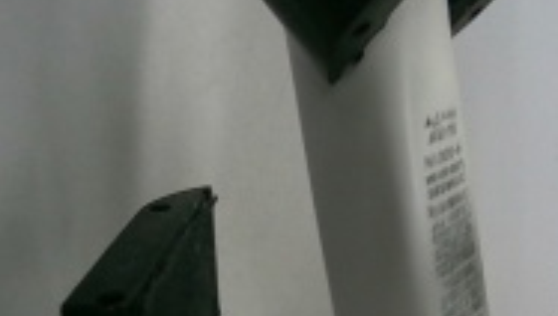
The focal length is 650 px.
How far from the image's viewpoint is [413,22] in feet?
0.28

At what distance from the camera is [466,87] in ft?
0.78

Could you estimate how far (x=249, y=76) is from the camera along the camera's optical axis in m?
0.17

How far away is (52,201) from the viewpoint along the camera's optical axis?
131 mm

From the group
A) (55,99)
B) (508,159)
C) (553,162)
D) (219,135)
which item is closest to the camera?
(55,99)

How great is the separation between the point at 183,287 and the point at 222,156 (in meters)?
0.08

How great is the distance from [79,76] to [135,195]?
0.089ft

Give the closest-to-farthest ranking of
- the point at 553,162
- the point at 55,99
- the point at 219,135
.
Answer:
the point at 55,99, the point at 219,135, the point at 553,162

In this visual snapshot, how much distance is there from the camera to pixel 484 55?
0.823 feet

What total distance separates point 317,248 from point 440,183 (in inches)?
3.57

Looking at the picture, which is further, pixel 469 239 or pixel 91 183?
pixel 91 183

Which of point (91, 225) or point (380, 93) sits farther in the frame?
point (91, 225)

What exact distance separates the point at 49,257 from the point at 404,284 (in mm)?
74

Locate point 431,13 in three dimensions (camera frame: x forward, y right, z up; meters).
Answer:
(0.088, 0.021, 0.020)

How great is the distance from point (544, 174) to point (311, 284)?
148 millimetres

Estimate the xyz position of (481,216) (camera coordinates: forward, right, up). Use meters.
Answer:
(0.235, 0.076, -0.022)

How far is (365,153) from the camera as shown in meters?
0.09

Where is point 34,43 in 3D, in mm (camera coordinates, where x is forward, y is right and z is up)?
(133, -47, 22)

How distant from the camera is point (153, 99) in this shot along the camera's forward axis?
0.490 feet

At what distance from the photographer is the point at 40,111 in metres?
0.13

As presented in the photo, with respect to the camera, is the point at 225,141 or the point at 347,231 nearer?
the point at 347,231

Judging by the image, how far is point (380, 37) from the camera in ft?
0.28
